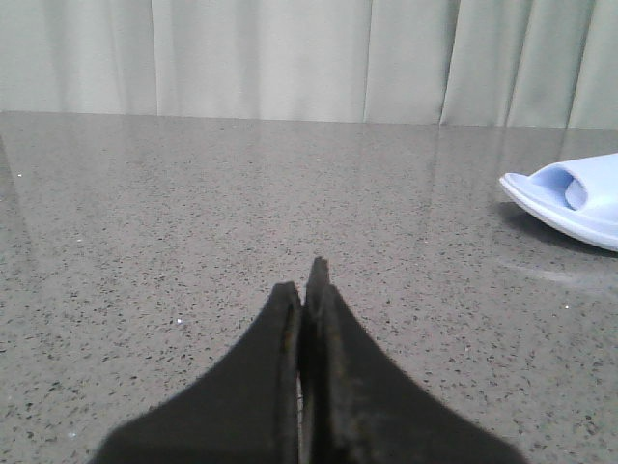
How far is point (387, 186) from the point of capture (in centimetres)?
47.2

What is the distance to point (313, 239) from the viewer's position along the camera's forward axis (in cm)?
35.9

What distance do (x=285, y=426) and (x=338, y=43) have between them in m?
0.679

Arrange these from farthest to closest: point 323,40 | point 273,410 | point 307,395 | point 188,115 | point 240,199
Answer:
1. point 188,115
2. point 323,40
3. point 240,199
4. point 307,395
5. point 273,410

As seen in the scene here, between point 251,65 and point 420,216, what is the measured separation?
418 millimetres

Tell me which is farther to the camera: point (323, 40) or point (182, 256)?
point (323, 40)

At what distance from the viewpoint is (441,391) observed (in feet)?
0.719

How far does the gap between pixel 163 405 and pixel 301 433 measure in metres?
0.052

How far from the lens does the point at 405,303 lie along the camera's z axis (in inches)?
11.15

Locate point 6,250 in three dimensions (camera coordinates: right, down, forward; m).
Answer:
(-0.212, 0.028, 0.334)

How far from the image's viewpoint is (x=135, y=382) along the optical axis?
0.722 ft

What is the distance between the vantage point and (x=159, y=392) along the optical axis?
21.4 centimetres

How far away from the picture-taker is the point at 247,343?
88 mm

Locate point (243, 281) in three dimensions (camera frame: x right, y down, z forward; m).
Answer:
(-0.042, 0.045, 0.302)

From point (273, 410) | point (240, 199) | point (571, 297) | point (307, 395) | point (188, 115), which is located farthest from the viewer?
point (188, 115)

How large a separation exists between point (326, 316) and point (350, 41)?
25.42 inches

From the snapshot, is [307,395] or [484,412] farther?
[484,412]

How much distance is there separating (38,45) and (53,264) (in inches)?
19.88

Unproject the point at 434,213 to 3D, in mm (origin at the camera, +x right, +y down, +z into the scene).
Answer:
(107, 2, 409)

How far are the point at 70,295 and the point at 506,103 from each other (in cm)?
65.8

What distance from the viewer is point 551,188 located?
401 millimetres

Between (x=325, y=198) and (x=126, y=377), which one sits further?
(x=325, y=198)

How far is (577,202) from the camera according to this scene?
0.368m
